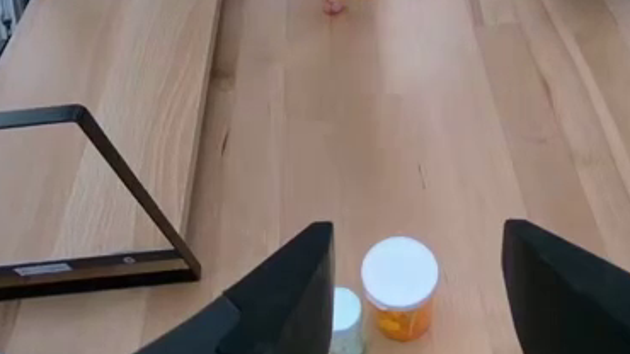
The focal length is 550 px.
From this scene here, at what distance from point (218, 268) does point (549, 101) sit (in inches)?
12.27

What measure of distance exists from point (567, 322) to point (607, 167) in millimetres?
393

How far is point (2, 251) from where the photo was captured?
1.329 feet

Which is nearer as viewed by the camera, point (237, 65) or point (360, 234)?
point (360, 234)

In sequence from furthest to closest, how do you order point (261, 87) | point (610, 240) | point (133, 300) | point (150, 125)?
point (261, 87) → point (150, 125) → point (133, 300) → point (610, 240)

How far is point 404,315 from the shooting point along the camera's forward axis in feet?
1.09

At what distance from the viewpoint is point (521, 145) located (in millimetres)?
442

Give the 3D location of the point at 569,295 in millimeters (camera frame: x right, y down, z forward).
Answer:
(36, 17, 76)

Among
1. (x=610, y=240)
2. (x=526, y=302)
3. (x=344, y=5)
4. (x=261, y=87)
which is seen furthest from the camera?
(x=344, y=5)

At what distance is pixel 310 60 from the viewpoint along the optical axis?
54.3cm

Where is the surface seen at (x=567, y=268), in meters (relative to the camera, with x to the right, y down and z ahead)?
(0.038, 0.014, 0.079)

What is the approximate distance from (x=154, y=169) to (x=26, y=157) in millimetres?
110

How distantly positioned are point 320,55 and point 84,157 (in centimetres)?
23.4

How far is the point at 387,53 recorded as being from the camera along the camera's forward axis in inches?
20.96

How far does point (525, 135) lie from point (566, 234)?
0.10 m

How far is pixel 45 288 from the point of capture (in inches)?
17.10

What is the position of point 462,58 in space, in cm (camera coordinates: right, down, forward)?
(14.2, -11.4, 51.4)

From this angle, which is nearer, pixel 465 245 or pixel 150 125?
pixel 465 245

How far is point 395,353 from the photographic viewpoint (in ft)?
1.19

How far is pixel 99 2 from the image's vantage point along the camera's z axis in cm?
57.2

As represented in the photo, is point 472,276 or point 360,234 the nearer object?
point 472,276

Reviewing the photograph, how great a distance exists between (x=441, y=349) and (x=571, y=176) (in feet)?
0.58

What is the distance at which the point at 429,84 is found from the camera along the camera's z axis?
501 millimetres
